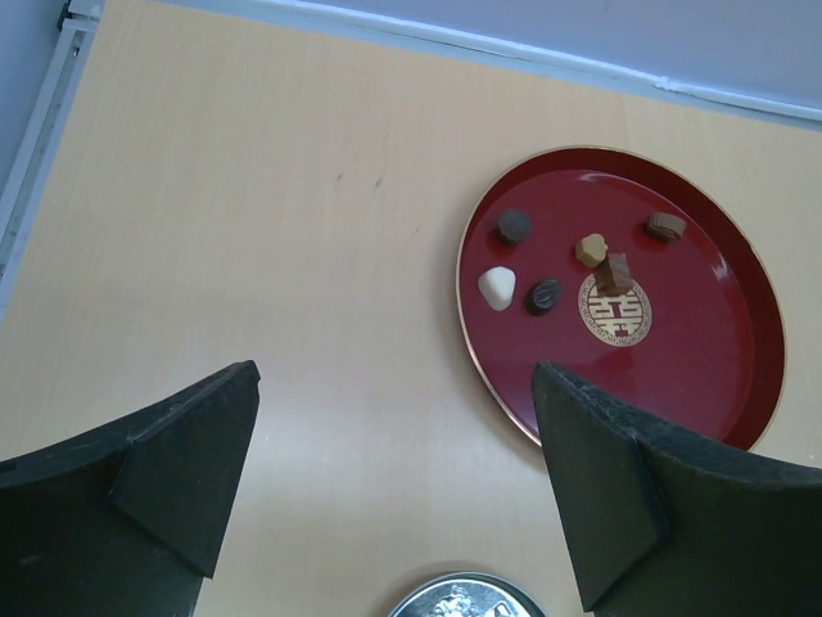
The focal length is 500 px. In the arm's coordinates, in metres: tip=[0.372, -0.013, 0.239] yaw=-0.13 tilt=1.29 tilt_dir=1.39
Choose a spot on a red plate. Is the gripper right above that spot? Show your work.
Red plate: pixel (689, 347)
Going straight down, the gripper lands at: (345, 458)
Offset right in the image: about 0.294 m
Offset up in the image: about 0.099 m
Image right, in the arm's axes = (cos(yaw), sin(yaw)) = (cos(-0.13), sin(-0.13)) = (0.992, -0.130)
Image up, in the arm's axes = (-sin(yaw), cos(yaw)) = (0.130, 0.992)
Move = offset right * image right + offset up * image up = 0.294 * (0.992, -0.130) + 0.099 * (0.130, 0.992) = (0.305, 0.060) m
Target = tip + move = (0.372, -0.013) + (0.305, 0.060) = (0.677, 0.047) m
Length of the move = sqrt(0.305^2 + 0.060^2) = 0.311 m
Lined up (within 0.02 m)? 0.311 >= 0.02, so no
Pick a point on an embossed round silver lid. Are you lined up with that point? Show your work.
Embossed round silver lid: pixel (464, 594)
Going straight down, the gripper lands at: (345, 458)
Offset right in the image: about 0.083 m
Offset up in the image: about -0.087 m
Image right, in the arm's axes = (cos(yaw), sin(yaw)) = (cos(-0.13), sin(-0.13)) = (0.992, -0.130)
Image up, in the arm's axes = (-sin(yaw), cos(yaw)) = (0.130, 0.992)
Move = offset right * image right + offset up * image up = 0.083 * (0.992, -0.130) + (-0.087) * (0.130, 0.992) = (0.071, -0.097) m
Target = tip + move = (0.372, -0.013) + (0.071, -0.097) = (0.443, -0.110) m
Length of the move = sqrt(0.071^2 + (-0.097)^2) = 0.120 m
Lined up (within 0.02 m)? 0.120 >= 0.02, so no
